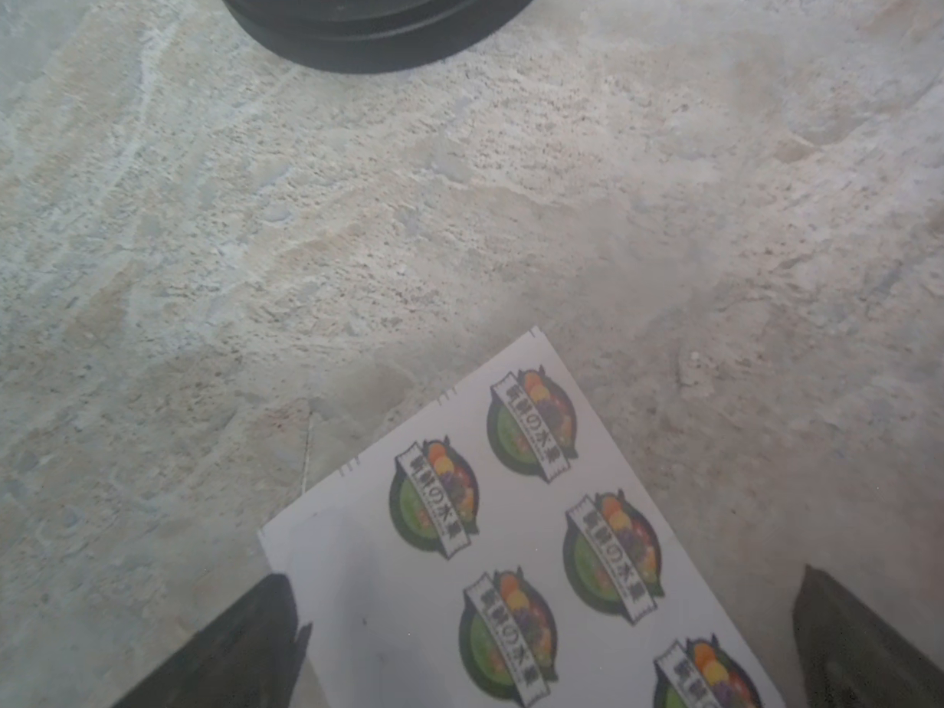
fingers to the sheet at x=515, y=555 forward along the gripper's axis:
8mm
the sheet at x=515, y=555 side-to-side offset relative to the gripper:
6mm left
